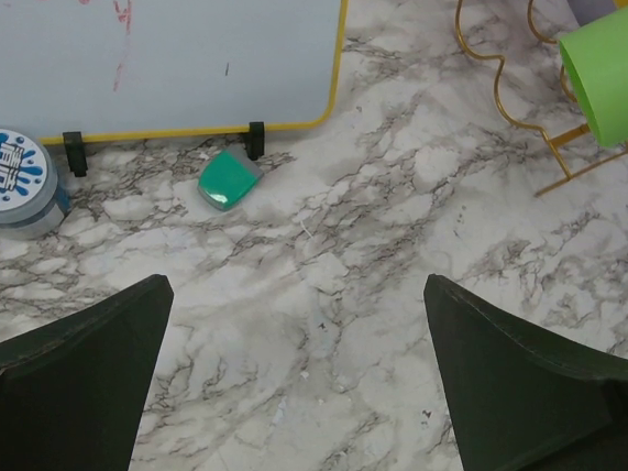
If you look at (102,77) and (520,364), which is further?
(102,77)

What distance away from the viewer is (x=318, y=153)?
45.3 centimetres

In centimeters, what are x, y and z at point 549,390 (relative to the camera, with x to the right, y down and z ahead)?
(4.0, 2.6, 7.2)

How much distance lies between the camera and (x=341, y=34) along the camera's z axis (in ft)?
1.242

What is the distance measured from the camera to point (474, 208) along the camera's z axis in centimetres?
50.8

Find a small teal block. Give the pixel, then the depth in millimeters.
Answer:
(228, 178), 388 millimeters

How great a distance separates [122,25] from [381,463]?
16.72 inches

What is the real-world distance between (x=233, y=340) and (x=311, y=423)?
0.333 feet

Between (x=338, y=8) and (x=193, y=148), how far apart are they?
18.0 centimetres

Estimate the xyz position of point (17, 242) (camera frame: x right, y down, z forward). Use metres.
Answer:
(-0.234, 0.006, 0.338)

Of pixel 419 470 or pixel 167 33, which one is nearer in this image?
pixel 167 33

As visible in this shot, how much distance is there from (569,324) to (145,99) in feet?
1.716

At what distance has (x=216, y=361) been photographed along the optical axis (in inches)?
14.51

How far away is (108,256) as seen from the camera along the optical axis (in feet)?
1.178

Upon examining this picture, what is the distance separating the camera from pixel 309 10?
0.356m

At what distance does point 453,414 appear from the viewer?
0.120 metres

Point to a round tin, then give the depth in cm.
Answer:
[6, 176], 28.5 cm

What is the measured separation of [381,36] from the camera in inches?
20.66

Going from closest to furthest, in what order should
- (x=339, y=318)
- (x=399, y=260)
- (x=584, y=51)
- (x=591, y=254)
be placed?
1. (x=584, y=51)
2. (x=339, y=318)
3. (x=399, y=260)
4. (x=591, y=254)
